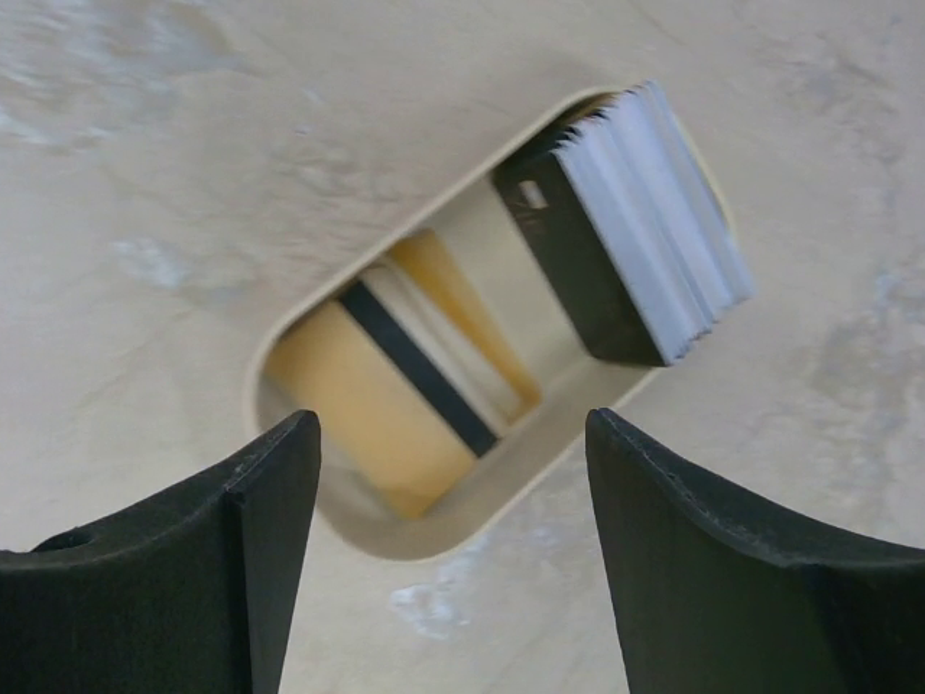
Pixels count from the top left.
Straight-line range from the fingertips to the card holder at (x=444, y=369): 10.6cm.
